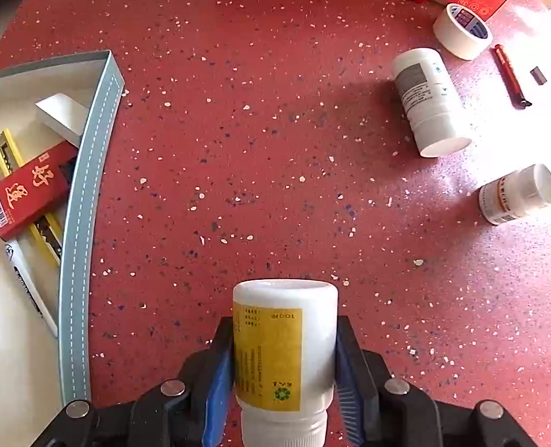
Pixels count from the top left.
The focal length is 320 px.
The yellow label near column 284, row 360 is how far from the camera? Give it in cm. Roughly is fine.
I'd say 9 centimetres.
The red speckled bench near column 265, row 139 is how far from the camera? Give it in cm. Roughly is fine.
I'd say 19 centimetres.
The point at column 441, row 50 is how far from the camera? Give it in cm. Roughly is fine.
I'd say 23 centimetres.
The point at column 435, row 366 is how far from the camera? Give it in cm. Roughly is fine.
I'd say 17 centimetres.
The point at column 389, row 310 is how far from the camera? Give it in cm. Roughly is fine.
I'd say 18 centimetres.
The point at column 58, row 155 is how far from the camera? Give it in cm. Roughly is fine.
I'd say 16 centimetres.
